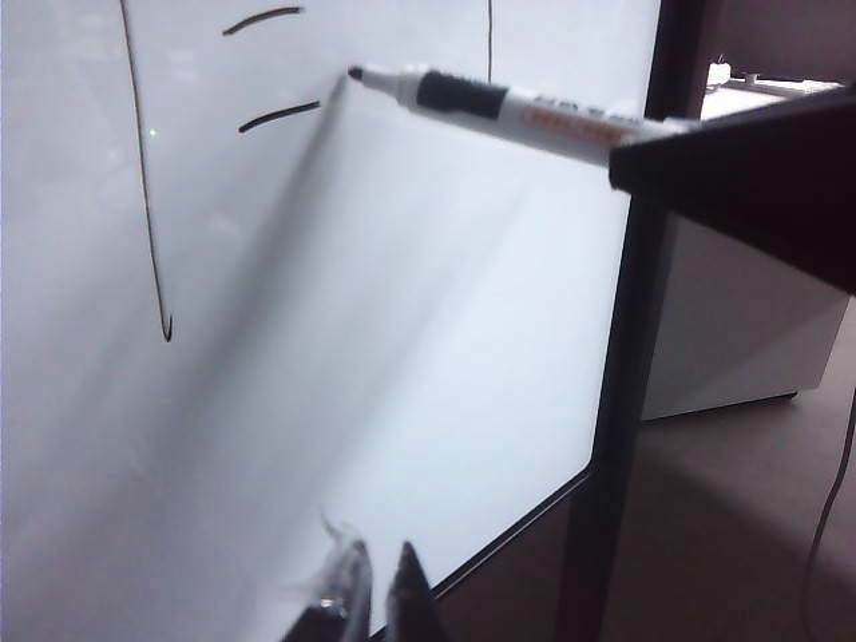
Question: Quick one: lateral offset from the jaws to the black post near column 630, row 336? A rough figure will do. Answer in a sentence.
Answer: The TCP must translate sideways to align with the black post near column 630, row 336, by 0.14 m right.

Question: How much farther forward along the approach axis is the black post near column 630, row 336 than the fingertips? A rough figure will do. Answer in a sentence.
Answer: The gripper's remaining advance to be level with the black post near column 630, row 336 is 0.30 m.

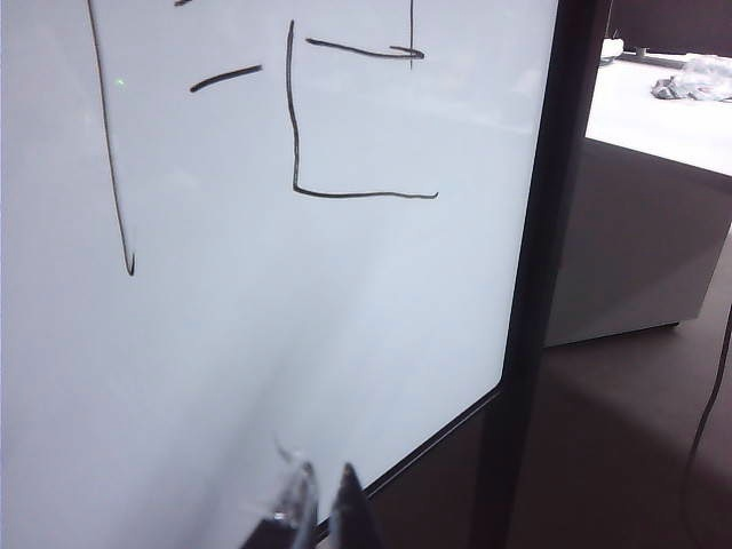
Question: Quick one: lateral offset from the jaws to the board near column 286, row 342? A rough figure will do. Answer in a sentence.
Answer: The TCP must translate sideways to align with the board near column 286, row 342, by 0.04 m left.

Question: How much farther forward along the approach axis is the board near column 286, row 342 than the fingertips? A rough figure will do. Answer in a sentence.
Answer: The gripper's remaining advance to be level with the board near column 286, row 342 is 0.15 m.

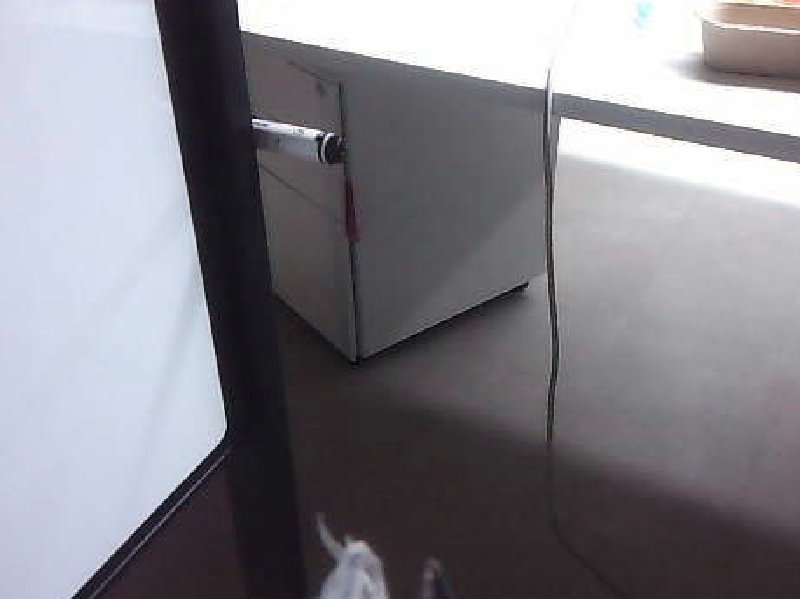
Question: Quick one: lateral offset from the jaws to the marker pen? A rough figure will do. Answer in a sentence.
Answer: The TCP must translate sideways to align with the marker pen, by 0.08 m left.

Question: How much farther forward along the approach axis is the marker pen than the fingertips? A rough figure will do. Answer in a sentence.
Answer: The gripper's remaining advance to be level with the marker pen is 0.32 m.

